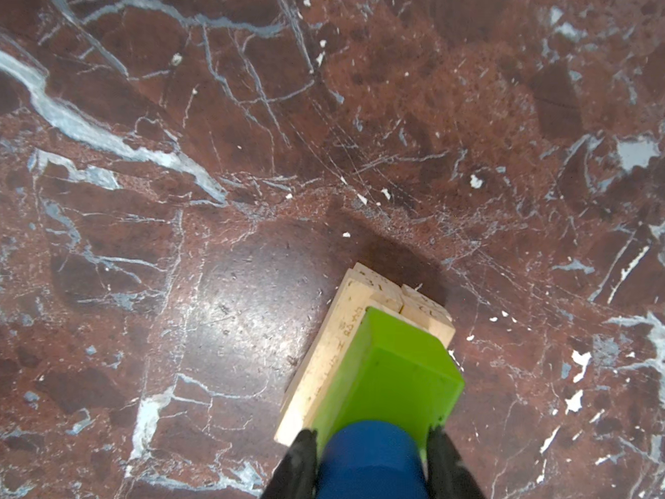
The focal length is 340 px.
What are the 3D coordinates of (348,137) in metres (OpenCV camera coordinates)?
(0.008, -0.047, 0.154)

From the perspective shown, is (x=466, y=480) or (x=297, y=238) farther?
(x=297, y=238)

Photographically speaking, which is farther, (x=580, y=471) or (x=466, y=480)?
(x=580, y=471)

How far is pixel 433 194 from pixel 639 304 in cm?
12.4

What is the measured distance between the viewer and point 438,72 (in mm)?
147

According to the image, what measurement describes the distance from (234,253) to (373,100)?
9.1 cm

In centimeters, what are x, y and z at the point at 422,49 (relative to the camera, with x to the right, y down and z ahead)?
(3.9, -8.1, 14.5)

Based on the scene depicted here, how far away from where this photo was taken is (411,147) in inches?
6.03

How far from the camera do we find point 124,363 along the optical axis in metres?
0.178

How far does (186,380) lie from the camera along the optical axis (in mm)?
178

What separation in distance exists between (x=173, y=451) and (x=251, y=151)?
5.85 inches

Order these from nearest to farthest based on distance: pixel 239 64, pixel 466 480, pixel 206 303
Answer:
pixel 466 480 < pixel 239 64 < pixel 206 303

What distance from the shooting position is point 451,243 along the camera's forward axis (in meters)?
0.161

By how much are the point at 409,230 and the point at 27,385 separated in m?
0.198

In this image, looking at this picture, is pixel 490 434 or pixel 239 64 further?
pixel 490 434

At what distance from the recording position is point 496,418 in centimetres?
17.7

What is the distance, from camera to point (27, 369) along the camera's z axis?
0.180 metres

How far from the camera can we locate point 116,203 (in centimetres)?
16.3

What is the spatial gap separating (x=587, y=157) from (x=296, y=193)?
0.138 meters

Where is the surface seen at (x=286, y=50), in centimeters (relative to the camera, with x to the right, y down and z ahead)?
(-1.9, -7.9, 14.8)

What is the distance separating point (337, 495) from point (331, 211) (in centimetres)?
10.6

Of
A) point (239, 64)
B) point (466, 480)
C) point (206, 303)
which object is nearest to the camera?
point (466, 480)

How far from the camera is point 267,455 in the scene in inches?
7.30
